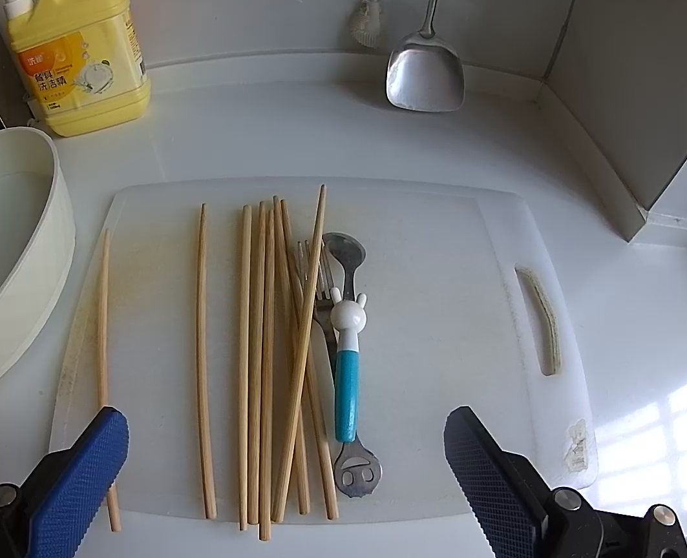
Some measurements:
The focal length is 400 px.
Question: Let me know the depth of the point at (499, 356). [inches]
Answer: 10.5 in

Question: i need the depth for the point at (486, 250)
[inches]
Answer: 12.5 in

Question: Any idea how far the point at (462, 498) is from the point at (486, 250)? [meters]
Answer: 0.194 m

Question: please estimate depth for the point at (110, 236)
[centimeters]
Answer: 29.0 cm

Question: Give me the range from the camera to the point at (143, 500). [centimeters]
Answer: 18.9 cm

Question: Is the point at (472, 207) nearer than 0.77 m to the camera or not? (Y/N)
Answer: Y

